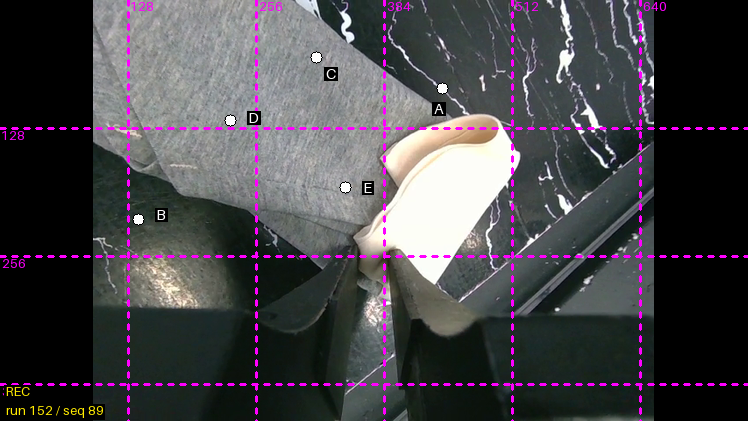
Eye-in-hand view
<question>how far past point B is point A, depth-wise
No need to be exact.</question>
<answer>44 millimetres</answer>
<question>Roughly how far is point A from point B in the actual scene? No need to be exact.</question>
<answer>144 millimetres</answer>
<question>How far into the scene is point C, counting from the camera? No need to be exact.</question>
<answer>132 millimetres</answer>
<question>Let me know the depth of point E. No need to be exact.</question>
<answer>141 millimetres</answer>
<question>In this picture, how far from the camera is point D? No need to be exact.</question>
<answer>121 millimetres</answer>
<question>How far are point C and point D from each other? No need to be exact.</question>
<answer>41 millimetres</answer>
